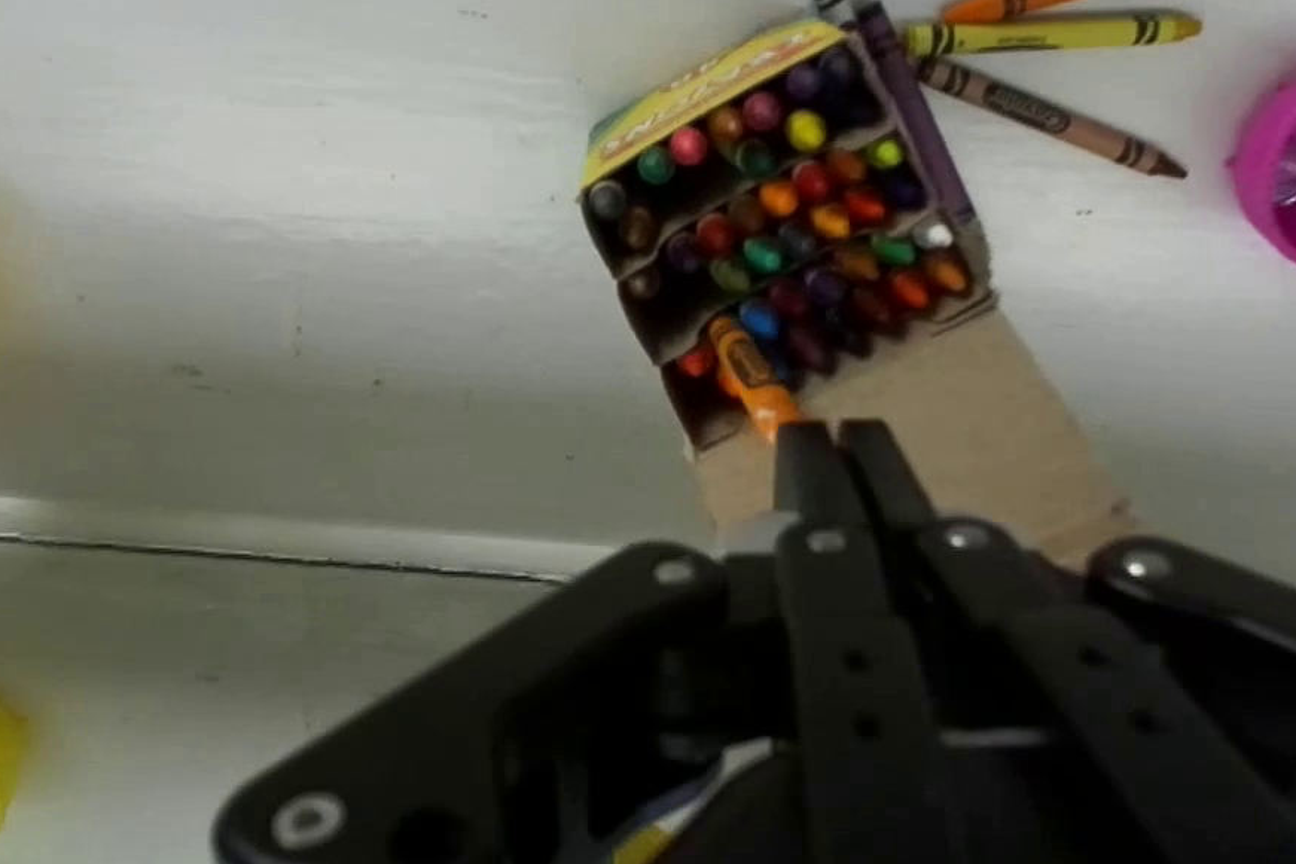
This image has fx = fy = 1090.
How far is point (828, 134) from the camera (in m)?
0.247
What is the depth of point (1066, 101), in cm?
33.6
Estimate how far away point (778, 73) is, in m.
0.248
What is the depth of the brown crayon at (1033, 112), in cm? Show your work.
True size ≈ 9.3 cm
Opposite edges: (918, 65), (1186, 175)
Apparent size = √((1186 − 918)² + (175 − 65)²) = 290 px
Depth = focal length × true size ÷ apparent size = 1090 × 9.3 ÷ 290 = 35.0 cm
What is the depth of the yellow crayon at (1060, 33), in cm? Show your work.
True size ≈ 8.7 cm
Opposite edges: (907, 41), (1201, 26)
Apparent size = √((1201 − 907)² + (41 − 26)²) = 294 px
Depth = focal length × true size ÷ apparent size = 1090 × 8.7 ÷ 294 = 32.3 cm
